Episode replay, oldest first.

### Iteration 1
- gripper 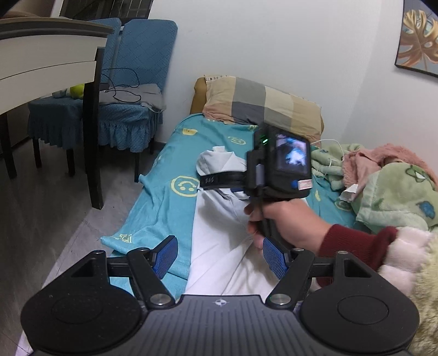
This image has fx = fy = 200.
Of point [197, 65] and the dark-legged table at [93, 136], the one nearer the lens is the dark-legged table at [93, 136].

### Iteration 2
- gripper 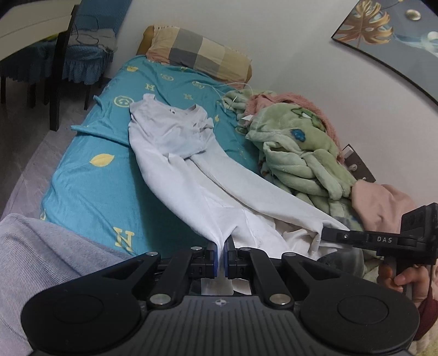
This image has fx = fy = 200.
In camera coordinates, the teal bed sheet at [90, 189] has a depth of 35.5 centimetres.
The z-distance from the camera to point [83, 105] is 103.4 centimetres.

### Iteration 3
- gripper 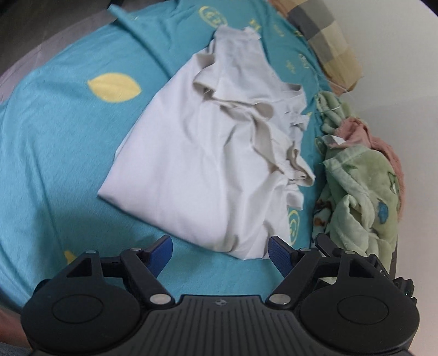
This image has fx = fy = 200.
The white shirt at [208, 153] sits 22.7 centimetres from the camera.
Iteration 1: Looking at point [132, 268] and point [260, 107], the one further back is point [260, 107].
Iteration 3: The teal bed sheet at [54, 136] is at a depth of 13.6 centimetres.
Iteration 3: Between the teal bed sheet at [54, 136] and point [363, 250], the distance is 58.2 centimetres.
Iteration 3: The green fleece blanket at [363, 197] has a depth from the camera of 40.9 centimetres.
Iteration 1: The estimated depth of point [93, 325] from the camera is 4.0 centimetres.
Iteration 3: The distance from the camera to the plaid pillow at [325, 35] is 69.0 centimetres.
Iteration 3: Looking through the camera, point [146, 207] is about 17.1 centimetres away.
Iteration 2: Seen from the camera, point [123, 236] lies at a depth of 33.5 centimetres.
